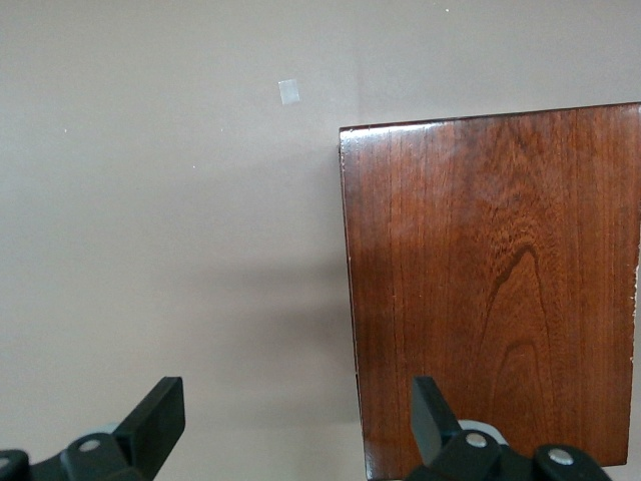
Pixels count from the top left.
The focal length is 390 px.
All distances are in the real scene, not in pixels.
**Judging from the image, how far is pixel (322, 96) from pixel (562, 270)? Round it.**
About 35 centimetres.

**What depth would a depth sensor at the camera report for pixel (244, 189)? Round it.**
It's roughly 54 centimetres from the lens.

**Check which of pixel (584, 372) and pixel (15, 183) is farther from the camera.**
It would be pixel (15, 183).

**What's the camera depth reading for pixel (322, 96)? Round it.**
Estimated at 52 centimetres.

